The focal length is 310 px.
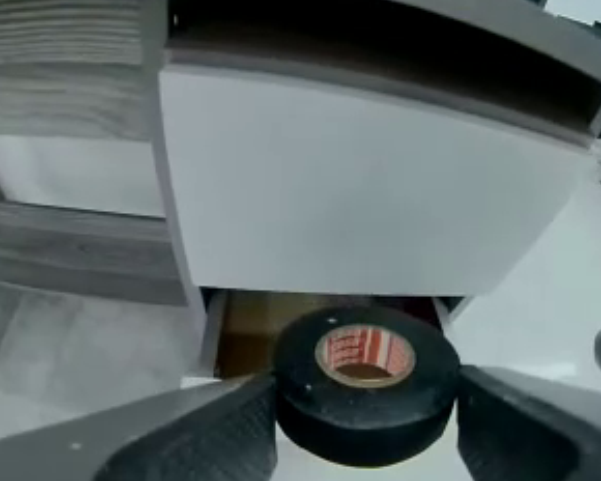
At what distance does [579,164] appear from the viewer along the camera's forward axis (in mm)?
111

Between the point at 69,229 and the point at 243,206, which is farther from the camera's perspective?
the point at 69,229

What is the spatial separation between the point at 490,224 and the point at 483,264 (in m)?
0.03

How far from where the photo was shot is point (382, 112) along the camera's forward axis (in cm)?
10.1

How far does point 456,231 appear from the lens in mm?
143

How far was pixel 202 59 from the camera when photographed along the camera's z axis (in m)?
0.10

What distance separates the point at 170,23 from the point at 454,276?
187 mm

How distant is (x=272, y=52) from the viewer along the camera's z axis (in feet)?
0.32

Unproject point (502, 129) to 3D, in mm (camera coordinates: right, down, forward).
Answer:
(78, -44, 102)

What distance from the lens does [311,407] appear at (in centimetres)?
10.5

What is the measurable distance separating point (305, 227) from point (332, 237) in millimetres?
14

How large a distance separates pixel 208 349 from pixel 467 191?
183mm

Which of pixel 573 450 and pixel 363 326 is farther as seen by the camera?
pixel 363 326

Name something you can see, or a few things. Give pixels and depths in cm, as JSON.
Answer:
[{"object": "black tape roll", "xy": [361, 382], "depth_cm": 10.9}, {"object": "open drawer", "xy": [241, 330], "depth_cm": 27.7}]

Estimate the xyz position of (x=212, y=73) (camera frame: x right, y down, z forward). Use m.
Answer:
(-0.030, -0.053, 0.094)

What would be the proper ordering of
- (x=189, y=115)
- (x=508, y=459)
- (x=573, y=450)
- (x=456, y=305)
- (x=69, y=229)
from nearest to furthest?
(x=573, y=450) < (x=508, y=459) < (x=189, y=115) < (x=456, y=305) < (x=69, y=229)

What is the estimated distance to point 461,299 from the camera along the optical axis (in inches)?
9.21

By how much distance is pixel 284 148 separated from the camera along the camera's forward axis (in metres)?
0.11
